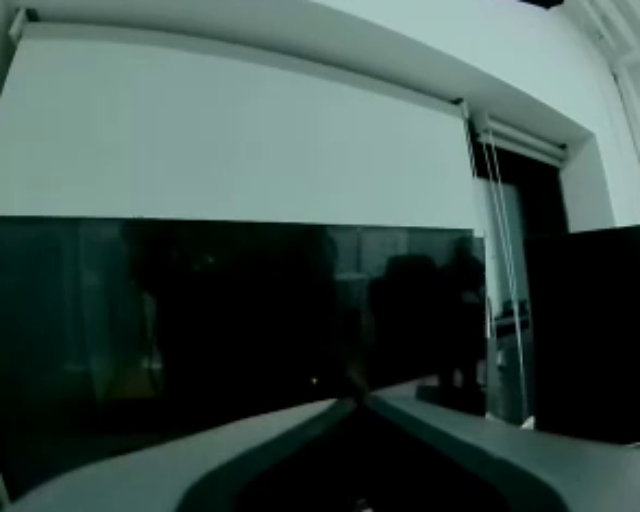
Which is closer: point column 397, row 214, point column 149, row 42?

The nearer one is point column 149, row 42.

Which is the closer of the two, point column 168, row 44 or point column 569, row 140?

The closer one is point column 168, row 44.

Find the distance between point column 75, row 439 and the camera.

Roughly 244 mm from the viewpoint.

